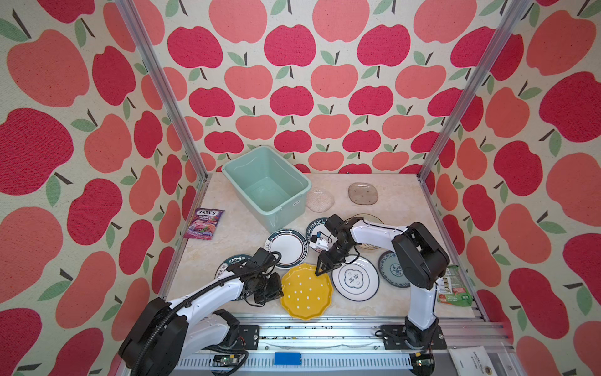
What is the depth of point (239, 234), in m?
1.010
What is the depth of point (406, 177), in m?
1.231
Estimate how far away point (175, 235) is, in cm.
101.6
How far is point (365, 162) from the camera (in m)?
1.224
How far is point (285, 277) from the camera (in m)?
0.865
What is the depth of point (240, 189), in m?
0.924
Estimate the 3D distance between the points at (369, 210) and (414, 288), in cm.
54.7
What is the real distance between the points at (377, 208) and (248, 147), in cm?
69.9
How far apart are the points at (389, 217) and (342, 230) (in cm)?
43.3
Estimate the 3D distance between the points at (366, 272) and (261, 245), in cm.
43.8
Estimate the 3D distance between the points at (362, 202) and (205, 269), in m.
0.760
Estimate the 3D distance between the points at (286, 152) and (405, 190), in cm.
63.9
